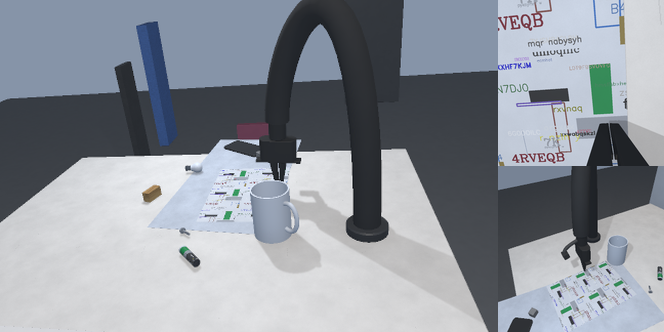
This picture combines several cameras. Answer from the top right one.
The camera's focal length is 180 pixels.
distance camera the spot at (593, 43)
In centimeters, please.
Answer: 12.7 centimeters
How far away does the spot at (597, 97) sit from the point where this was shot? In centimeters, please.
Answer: 13.9 centimeters
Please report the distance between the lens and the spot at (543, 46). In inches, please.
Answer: 5.2 inches
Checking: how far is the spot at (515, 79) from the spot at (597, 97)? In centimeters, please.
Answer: 6.7 centimeters
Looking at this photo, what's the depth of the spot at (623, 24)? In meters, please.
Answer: 0.121 meters
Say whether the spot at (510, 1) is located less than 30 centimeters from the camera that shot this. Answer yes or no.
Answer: yes
